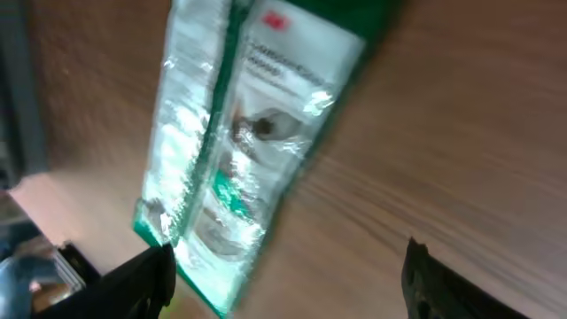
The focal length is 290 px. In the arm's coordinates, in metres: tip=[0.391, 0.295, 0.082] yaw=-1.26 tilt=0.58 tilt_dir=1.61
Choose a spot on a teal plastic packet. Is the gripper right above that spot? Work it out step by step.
Teal plastic packet: pixel (267, 57)
Where the gripper would land: (363, 182)
Error right in the image ≈ -0.063 m
Error up in the image ≈ 0.071 m
Image right, in the arm's axes = (cos(yaw), sin(yaw)) = (cos(-1.26), sin(-1.26)) = (0.306, -0.952)
Image up, in the arm's axes = (-sin(yaw), cos(yaw)) = (0.952, 0.306)
Move = error right × image right + error up × image up = -0.063 × (0.306, -0.952) + 0.071 × (0.952, 0.306) = (0.048, 0.082) m
Target = tip + move = (0.391, 0.295) + (0.048, 0.082) = (0.439, 0.377) m
Distance to move = √(0.048² + 0.082²) = 0.095 m
Lined up (within 0.02 m)? 0.095 ≥ 0.02, so no
